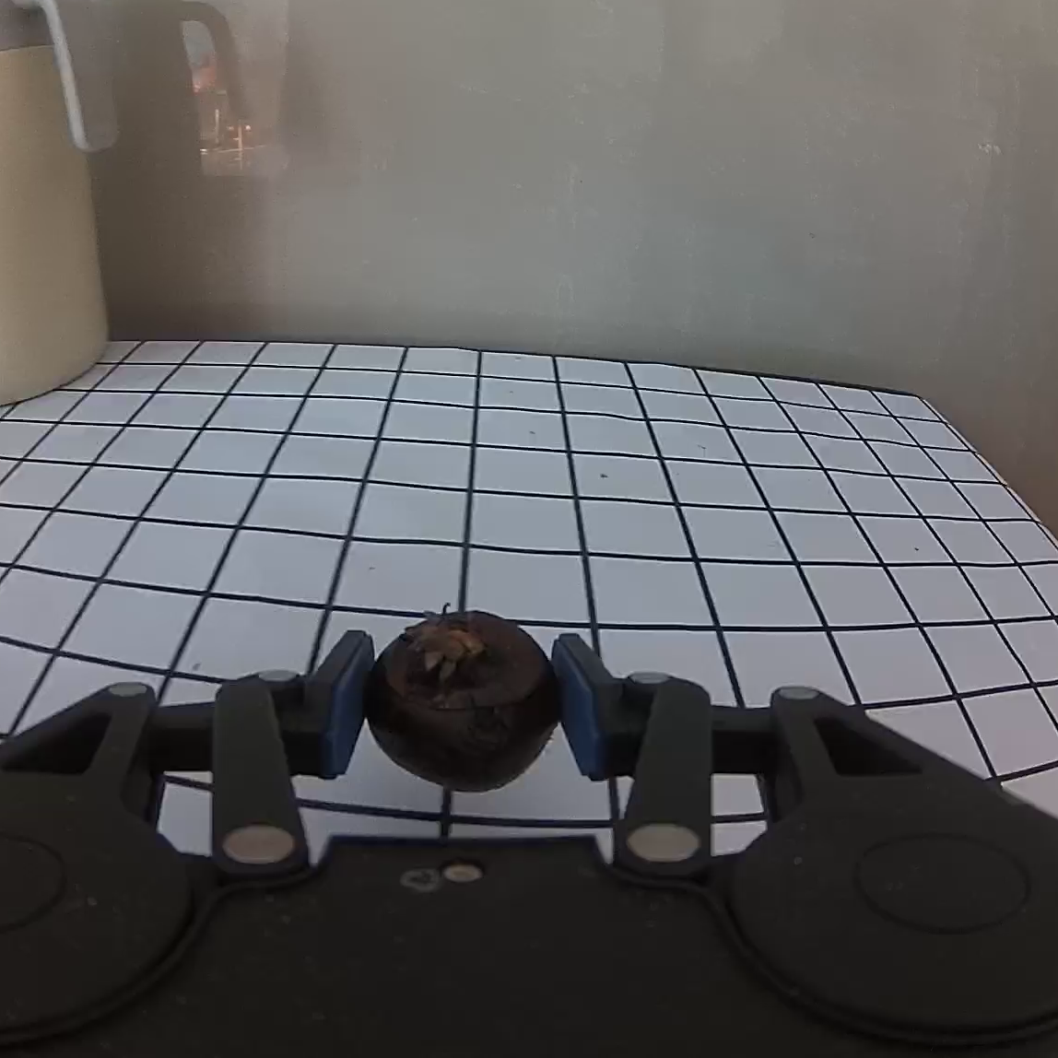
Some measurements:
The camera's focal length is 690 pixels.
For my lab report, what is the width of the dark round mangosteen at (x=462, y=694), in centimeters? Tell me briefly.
Somewhere near 3.5 centimeters.
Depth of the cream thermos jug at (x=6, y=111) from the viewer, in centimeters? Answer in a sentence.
It's 28.0 centimeters away.
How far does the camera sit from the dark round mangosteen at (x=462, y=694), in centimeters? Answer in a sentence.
The depth is 11.9 centimeters.
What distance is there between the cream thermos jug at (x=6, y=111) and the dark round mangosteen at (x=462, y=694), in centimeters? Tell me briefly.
39.1 centimeters
